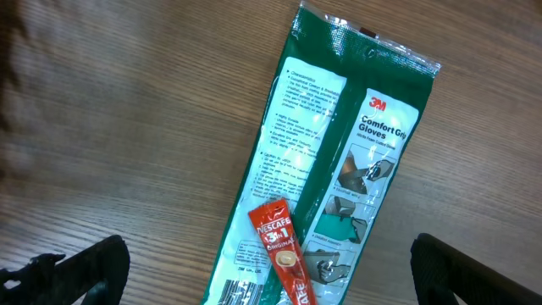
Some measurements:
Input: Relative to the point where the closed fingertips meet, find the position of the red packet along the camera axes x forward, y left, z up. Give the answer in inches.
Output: (5.4, 0.0, -0.8)
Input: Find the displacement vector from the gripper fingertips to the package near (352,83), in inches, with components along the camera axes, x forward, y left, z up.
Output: (5.1, -2.7, 3.6)
